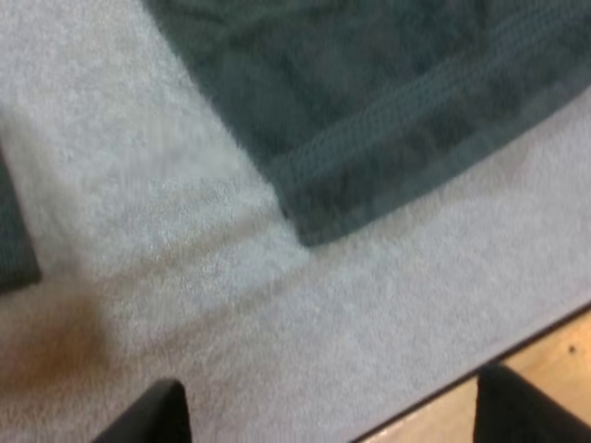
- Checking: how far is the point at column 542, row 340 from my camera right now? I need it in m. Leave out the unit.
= 0.372
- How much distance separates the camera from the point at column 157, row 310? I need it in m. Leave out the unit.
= 0.345
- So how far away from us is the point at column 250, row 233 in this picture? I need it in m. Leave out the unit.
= 0.356
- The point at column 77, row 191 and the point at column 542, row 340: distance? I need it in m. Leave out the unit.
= 0.311
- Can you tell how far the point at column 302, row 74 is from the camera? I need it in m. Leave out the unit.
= 0.368
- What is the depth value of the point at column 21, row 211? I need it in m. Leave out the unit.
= 0.338
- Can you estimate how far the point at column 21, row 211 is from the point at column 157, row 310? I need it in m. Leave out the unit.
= 0.099
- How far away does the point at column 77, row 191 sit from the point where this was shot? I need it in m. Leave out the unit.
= 0.345
